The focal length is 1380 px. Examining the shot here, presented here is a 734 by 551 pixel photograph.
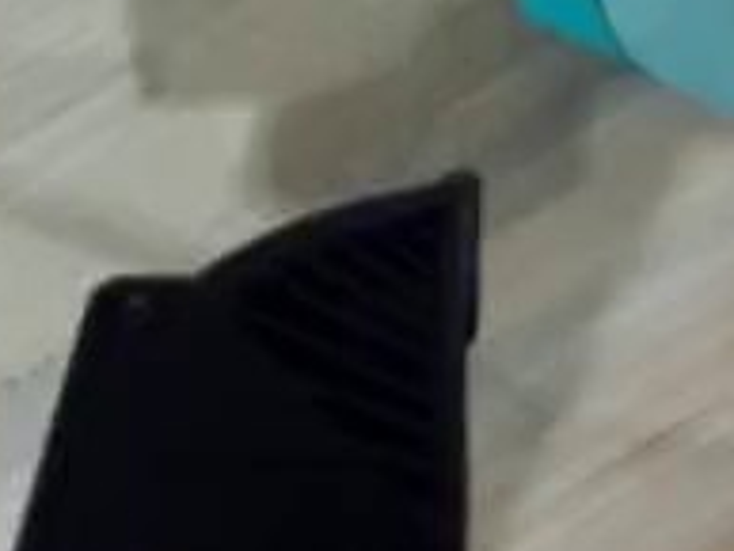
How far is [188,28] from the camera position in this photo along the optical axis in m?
0.289

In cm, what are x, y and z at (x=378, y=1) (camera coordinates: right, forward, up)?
(0.3, 29.1, 5.8)

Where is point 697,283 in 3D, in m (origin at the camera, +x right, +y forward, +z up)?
(0.082, 0.337, -0.002)

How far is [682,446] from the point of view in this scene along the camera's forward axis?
36.0 centimetres

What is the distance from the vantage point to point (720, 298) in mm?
340

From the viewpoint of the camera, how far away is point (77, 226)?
307 millimetres

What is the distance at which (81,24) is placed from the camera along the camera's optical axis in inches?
11.25

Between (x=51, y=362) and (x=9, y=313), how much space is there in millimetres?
16

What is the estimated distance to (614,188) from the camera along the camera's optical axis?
321 mm

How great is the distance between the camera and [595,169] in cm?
31.8

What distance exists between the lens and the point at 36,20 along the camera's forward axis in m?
0.284

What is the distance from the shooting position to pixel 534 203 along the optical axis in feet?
1.049

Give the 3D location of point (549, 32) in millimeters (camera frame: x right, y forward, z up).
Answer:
(40, 300, 54)

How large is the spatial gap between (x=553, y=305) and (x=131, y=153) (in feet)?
0.349
